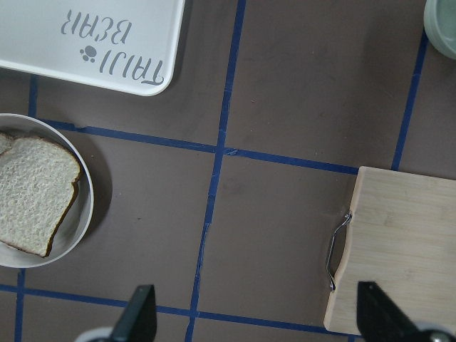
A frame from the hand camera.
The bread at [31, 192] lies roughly 35.3 centimetres from the fingertips.
